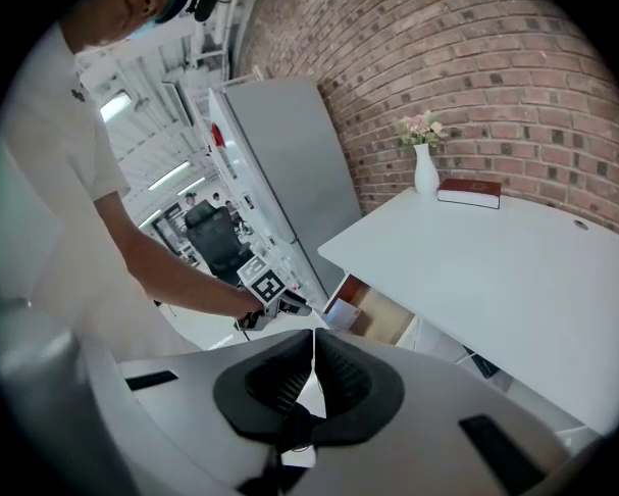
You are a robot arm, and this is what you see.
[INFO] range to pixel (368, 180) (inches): 38
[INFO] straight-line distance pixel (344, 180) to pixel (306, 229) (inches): 17
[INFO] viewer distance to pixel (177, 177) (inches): 126
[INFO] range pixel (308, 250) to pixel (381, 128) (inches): 33
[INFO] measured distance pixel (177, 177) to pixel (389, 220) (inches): 198
